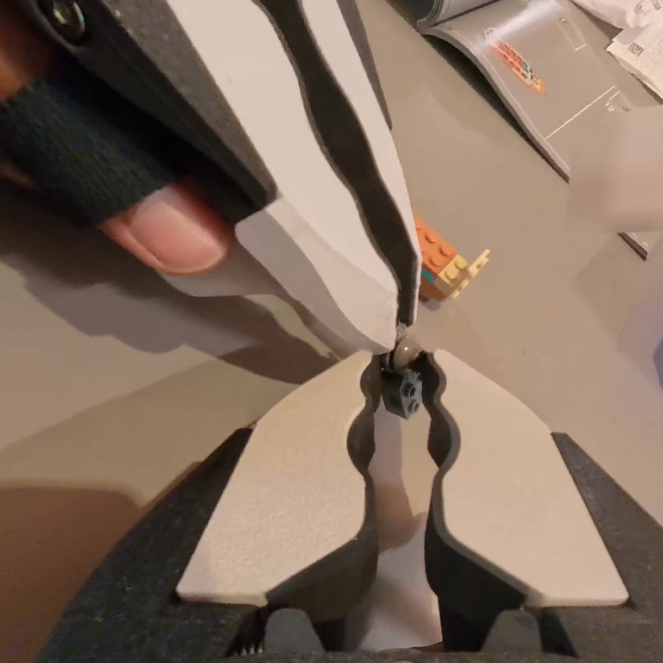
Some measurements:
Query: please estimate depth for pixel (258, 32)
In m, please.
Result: about 0.10m
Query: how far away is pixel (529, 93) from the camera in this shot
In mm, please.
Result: about 272mm
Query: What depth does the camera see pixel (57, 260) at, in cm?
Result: about 17cm
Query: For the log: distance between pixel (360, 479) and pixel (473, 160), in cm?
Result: about 22cm
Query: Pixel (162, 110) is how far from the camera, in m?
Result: about 0.08m
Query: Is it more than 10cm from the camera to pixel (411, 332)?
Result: yes
